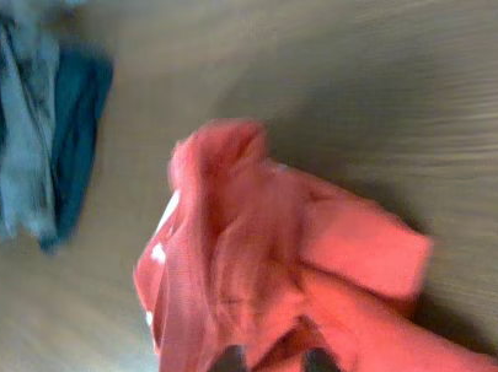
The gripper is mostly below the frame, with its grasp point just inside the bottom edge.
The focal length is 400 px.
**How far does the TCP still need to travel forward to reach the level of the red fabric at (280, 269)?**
11.7 centimetres

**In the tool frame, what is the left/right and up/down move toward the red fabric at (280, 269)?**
right 0.4 centimetres, then down 4.5 centimetres

